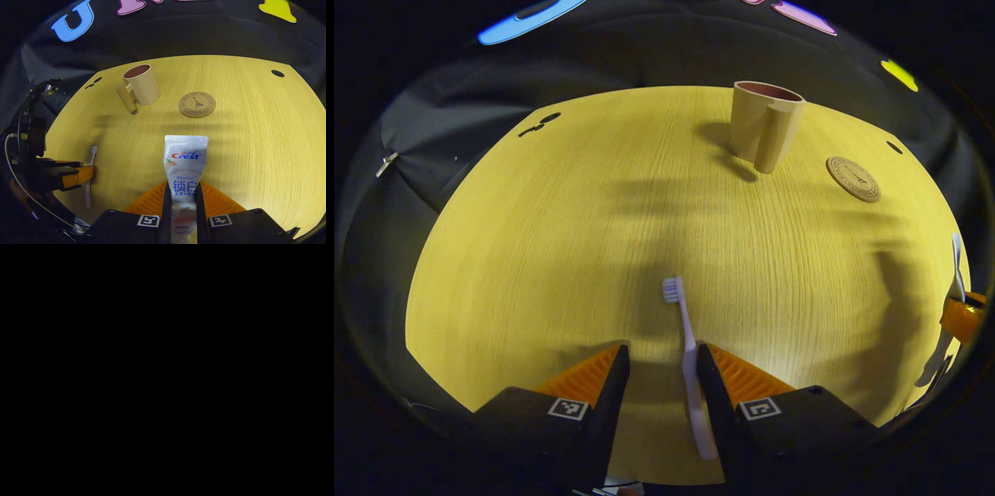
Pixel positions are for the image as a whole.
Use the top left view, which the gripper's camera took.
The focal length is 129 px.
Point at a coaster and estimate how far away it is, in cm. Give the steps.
Location: (197, 105)
Edges: (178, 105), (215, 105)
Span in the image = 215 - 178 = 37 px
Real span ~ 9.0 cm
Depth = focal length * real span / span in the image = 129 * 9.0 / 37 = 31.4 cm
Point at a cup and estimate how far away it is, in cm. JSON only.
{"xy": [142, 85], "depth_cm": 28.5}
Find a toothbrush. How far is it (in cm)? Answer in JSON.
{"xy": [88, 196], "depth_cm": 20.7}
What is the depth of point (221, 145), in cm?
23.9
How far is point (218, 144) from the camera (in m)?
0.241
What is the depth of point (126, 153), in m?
0.262
